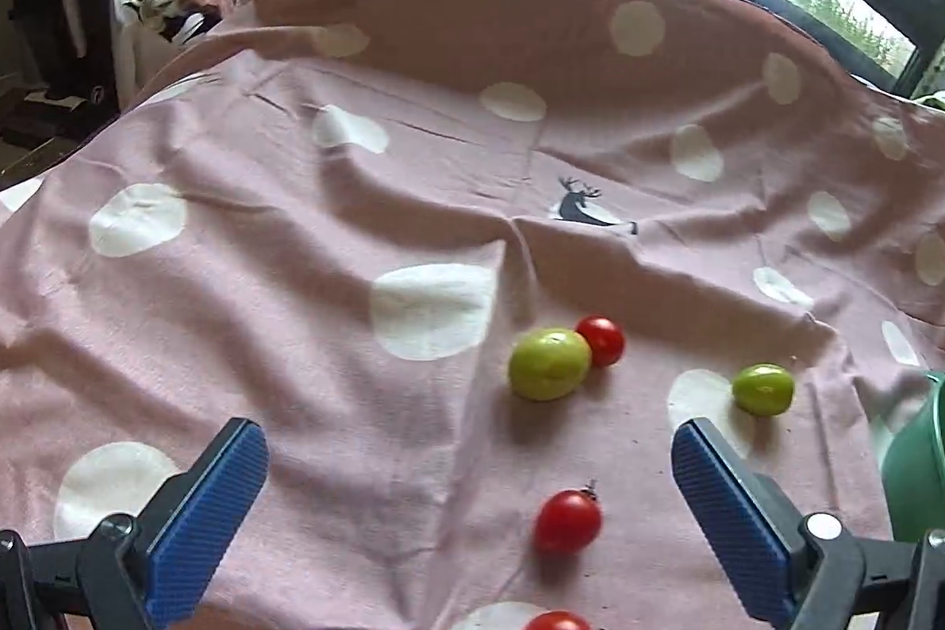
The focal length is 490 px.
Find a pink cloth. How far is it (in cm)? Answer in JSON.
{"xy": [330, 219], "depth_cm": 29.3}
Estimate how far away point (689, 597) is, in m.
0.184
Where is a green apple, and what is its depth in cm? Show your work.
Location: (551, 362)
Edges: (549, 328), (549, 400)
Size in pixels = 400 - 328 = 72 px
Physical size ≈ 3.6 cm
Depth = focal length · physical size / size in pixels = 490 · 3.6 / 72 = 24.5 cm
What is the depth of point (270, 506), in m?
0.174
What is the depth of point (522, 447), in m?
0.228
